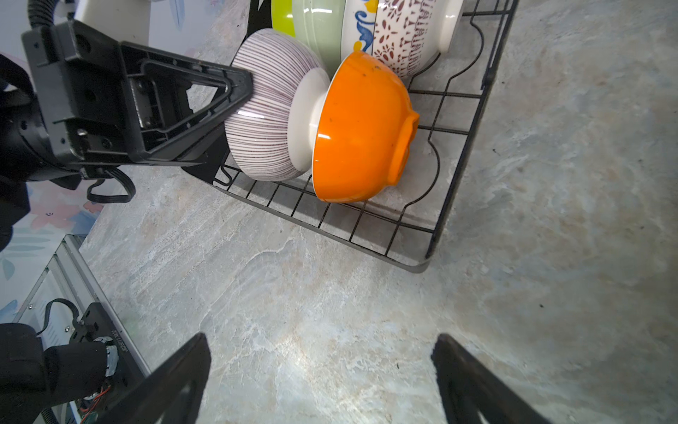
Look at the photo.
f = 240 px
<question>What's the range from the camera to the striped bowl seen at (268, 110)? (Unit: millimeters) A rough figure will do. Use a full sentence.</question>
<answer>From the lens, the striped bowl seen at (268, 110) is about 164 millimeters away.</answer>
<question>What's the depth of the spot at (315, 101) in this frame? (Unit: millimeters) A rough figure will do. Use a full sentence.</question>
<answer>In this image, the depth of the spot at (315, 101) is roughly 174 millimeters.</answer>
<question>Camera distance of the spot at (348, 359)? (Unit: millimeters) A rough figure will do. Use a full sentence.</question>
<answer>The camera sees the spot at (348, 359) at a depth of 223 millimeters.</answer>
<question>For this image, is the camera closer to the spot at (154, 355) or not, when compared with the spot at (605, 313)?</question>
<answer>Nope.</answer>
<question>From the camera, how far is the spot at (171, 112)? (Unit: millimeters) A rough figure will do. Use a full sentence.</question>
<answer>The distance from the camera to the spot at (171, 112) is 167 millimeters.</answer>
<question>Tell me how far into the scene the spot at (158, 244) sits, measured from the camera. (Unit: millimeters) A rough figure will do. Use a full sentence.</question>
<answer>The estimated depth of the spot at (158, 244) from the camera is 377 millimeters.</answer>
